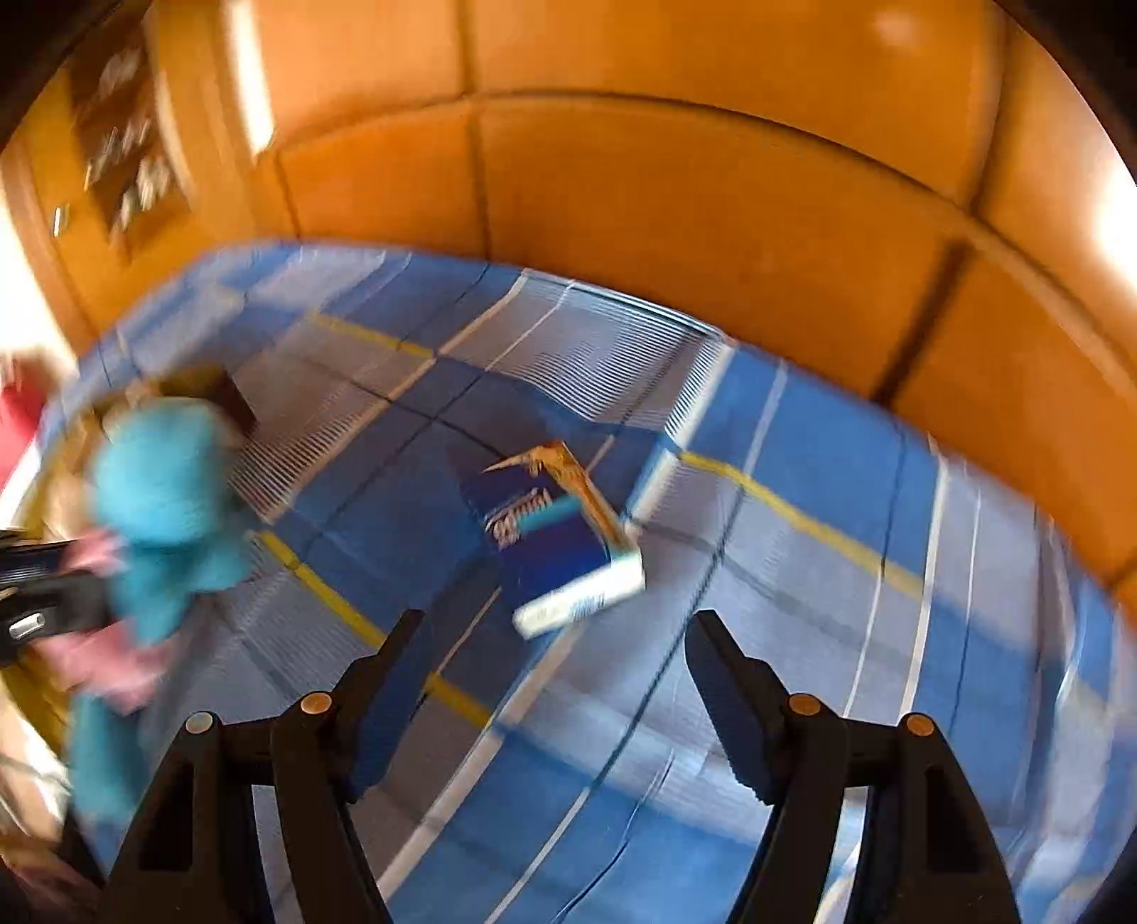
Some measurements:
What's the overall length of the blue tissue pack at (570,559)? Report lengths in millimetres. Maybe 72mm.
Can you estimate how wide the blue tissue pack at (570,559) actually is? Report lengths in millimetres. 46mm or so.
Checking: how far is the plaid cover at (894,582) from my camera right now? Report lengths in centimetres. The camera is 17.7cm from the plaid cover at (894,582).
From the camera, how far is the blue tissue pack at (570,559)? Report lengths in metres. It's 0.157m away.
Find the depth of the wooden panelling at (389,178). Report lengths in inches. Close to 13.6in.
